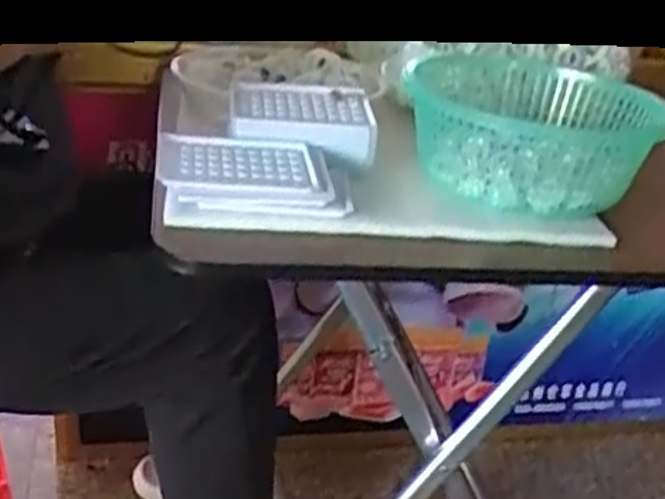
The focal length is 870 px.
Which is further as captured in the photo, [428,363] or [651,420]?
[651,420]

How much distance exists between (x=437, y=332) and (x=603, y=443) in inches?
17.17

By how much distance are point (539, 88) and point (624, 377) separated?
890 mm

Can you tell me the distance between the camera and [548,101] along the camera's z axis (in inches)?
33.35

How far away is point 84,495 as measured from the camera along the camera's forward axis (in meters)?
1.367

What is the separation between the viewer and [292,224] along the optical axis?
0.730 m

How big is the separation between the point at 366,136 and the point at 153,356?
291 millimetres

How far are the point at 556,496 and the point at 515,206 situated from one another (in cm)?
87.4

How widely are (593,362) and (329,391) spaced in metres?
0.499

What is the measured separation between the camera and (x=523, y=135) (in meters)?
0.758

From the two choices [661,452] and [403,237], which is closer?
[403,237]

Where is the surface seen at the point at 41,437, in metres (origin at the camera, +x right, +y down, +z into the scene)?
(-0.496, 0.321, 1.472)

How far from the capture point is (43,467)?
1.428 meters

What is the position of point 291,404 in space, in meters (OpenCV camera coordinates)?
(-0.067, 0.254, 1.426)

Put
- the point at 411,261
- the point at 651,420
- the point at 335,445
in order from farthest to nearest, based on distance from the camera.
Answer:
the point at 651,420, the point at 335,445, the point at 411,261

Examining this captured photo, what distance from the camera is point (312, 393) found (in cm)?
143.9

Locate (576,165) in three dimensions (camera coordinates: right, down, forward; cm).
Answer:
(21.0, -7.3, 76.0)

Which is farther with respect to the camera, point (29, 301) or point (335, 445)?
point (335, 445)

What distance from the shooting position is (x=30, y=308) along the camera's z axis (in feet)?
2.489

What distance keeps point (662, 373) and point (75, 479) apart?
3.484 feet

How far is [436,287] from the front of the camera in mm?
1370

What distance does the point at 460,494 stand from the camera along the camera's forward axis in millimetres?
1403

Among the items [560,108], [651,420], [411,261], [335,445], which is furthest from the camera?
[651,420]
